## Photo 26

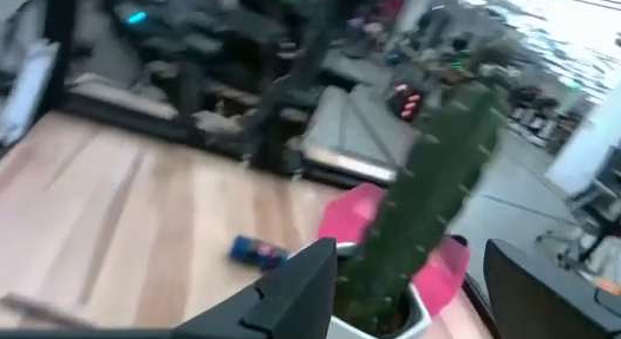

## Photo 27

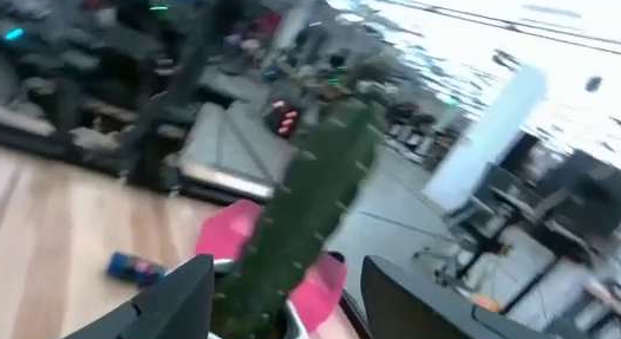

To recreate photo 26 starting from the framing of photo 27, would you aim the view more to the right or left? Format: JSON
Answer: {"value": "left"}
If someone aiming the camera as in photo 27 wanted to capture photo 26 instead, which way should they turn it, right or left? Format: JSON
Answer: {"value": "left"}
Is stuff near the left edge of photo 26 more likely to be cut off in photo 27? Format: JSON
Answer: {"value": "yes"}
